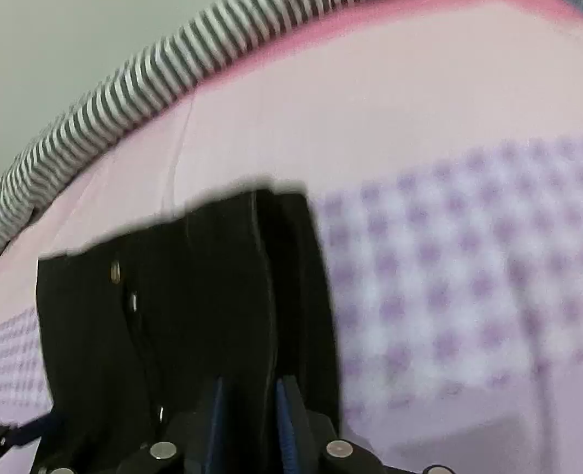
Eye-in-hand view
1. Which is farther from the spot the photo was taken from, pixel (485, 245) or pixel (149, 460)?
pixel (485, 245)
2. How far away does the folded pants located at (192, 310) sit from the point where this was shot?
6.0 inches
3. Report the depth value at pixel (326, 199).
8.5 inches
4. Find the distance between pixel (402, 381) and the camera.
5.5 inches
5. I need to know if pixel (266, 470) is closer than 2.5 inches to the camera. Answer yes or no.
no
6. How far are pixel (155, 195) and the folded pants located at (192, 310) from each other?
7.3 inches
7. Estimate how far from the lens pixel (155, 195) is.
11.9 inches
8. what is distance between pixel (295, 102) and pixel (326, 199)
4.8 inches
